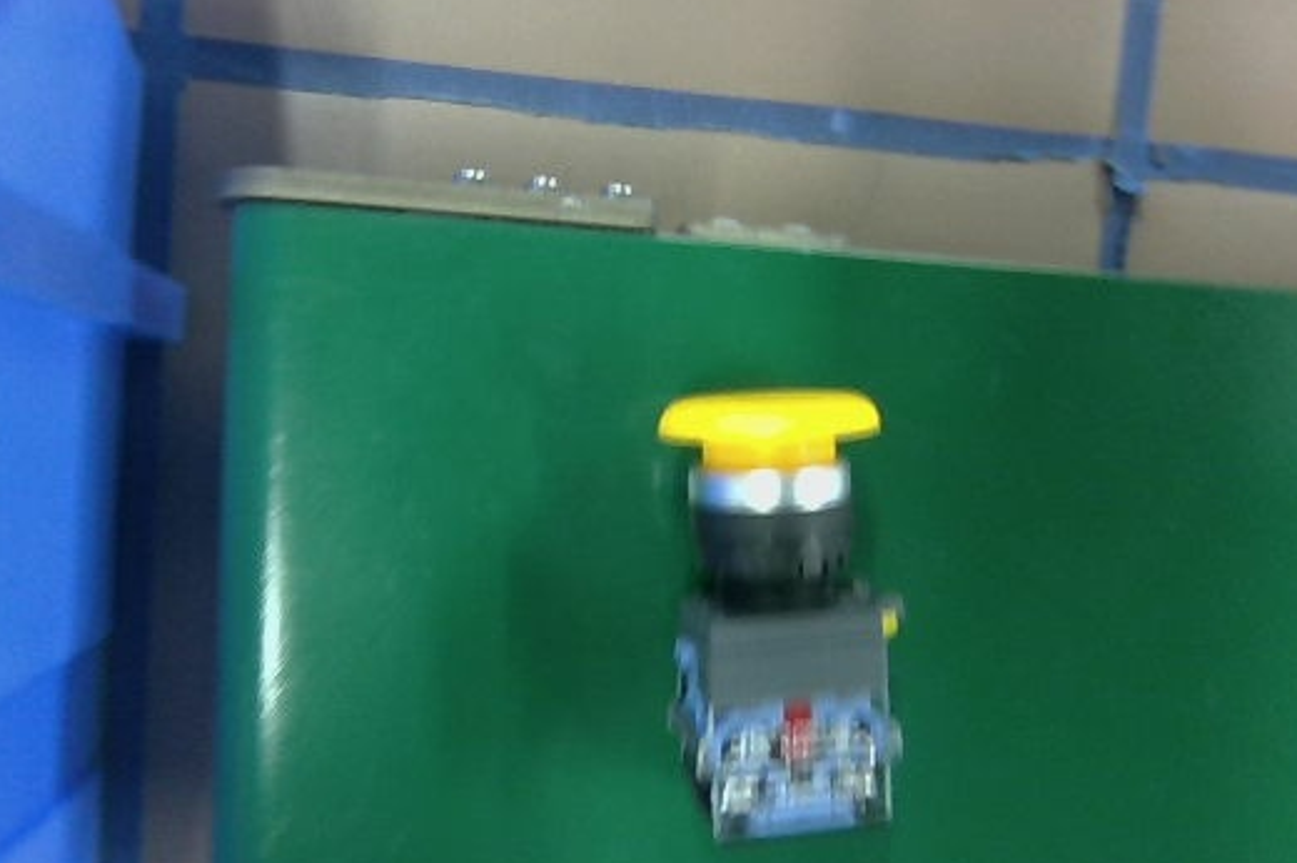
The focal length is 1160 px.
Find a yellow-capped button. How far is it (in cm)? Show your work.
Position in the image: (747, 430)
Edge pixels: (659, 434), (878, 424)
Size in pixels = sqrt((878 - 659)**2 + (434 - 424)**2) = 219 px
True size ~ 4.4 cm
Distance = focal length * true size / size in pixels = 1160 * 4.4 / 219 = 23.3 cm
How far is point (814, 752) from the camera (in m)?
0.212
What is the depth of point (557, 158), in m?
0.288
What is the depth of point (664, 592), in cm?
22.5
